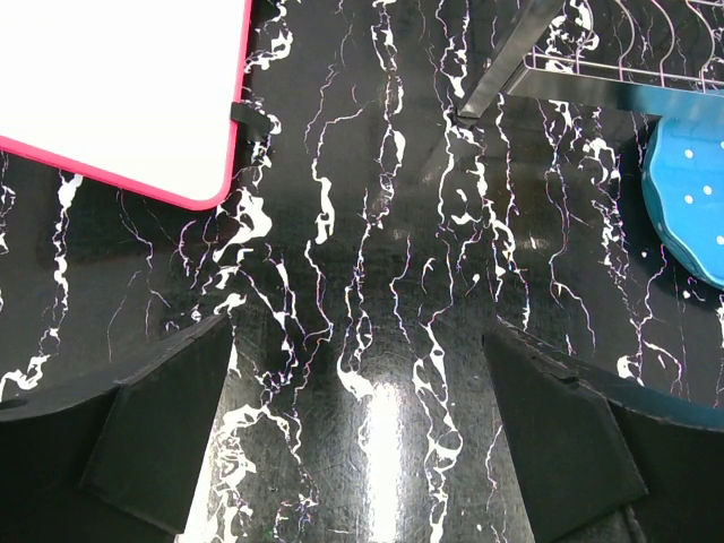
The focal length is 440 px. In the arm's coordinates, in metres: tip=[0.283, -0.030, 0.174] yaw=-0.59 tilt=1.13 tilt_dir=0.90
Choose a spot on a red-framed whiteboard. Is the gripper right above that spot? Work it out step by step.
Red-framed whiteboard: at (113, 79)
Spot straight below the gripper: (320, 362)
Offset right in the image: about -0.129 m
Offset up in the image: about 0.150 m
Image right, in the arm's axes = (cos(yaw), sin(yaw)) = (cos(-0.59), sin(-0.59)) = (0.831, -0.556)
Image up, in the arm's axes = (-sin(yaw), cos(yaw)) = (0.556, 0.831)
Move = offset right * image right + offset up * image up = -0.129 * (0.831, -0.556) + 0.150 * (0.556, 0.831) = (-0.024, 0.196) m
Goal = tip + move = (0.283, -0.030) + (-0.024, 0.196) = (0.259, 0.166) m
Distance to move = sqrt((-0.024)^2 + 0.196^2) = 0.197 m
Lined up (within 0.02 m)? 0.197 >= 0.02, so no
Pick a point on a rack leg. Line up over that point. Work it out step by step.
Rack leg: at (509, 57)
Spot straight below the gripper: (320, 362)
Offset right in the image: about 0.112 m
Offset up in the image: about 0.197 m
Image right, in the arm's axes = (cos(yaw), sin(yaw)) = (cos(-0.59), sin(-0.59)) = (0.831, -0.556)
Image up, in the arm's axes = (-sin(yaw), cos(yaw)) = (0.556, 0.831)
Move = offset right * image right + offset up * image up = 0.112 * (0.831, -0.556) + 0.197 * (0.556, 0.831) = (0.203, 0.101) m
Goal = tip + move = (0.283, -0.030) + (0.203, 0.101) = (0.486, 0.071) m
Distance to move = sqrt(0.203^2 + 0.101^2) = 0.227 m
Lined up before moving (within 0.02 m)? 0.227 >= 0.02, so no
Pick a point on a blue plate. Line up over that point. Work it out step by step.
Blue plate: at (690, 192)
Spot straight below the gripper: (320, 362)
Offset right in the image: about 0.315 m
Offset up in the image: about 0.150 m
Image right, in the arm's axes = (cos(yaw), sin(yaw)) = (cos(-0.59), sin(-0.59)) = (0.831, -0.556)
Image up, in the arm's axes = (-sin(yaw), cos(yaw)) = (0.556, 0.831)
Move = offset right * image right + offset up * image up = 0.315 * (0.831, -0.556) + 0.150 * (0.556, 0.831) = (0.345, -0.050) m
Goal = tip + move = (0.283, -0.030) + (0.345, -0.050) = (0.628, -0.080) m
Distance to move = sqrt(0.345^2 + (-0.050)^2) = 0.349 m
Lined up before moving (within 0.02 m)? 0.349 >= 0.02, so no
